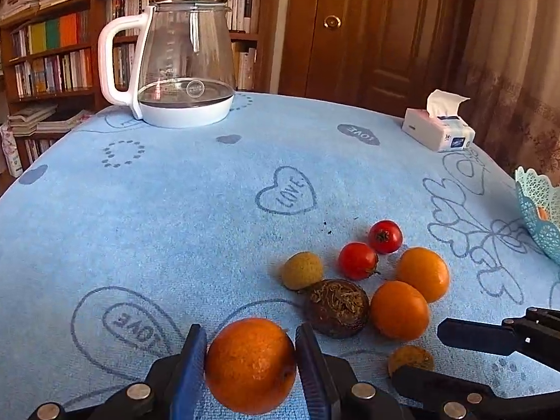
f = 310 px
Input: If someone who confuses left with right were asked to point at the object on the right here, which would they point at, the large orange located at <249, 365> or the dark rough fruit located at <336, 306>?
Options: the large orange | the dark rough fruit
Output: the large orange
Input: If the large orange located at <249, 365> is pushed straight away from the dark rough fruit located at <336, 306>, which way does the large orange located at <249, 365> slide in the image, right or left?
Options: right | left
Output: left
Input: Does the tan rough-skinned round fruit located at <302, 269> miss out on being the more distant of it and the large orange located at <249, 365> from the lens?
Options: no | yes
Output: no
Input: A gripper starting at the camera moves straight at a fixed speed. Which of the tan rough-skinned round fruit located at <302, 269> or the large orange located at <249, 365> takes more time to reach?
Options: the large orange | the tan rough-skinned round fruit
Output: the tan rough-skinned round fruit
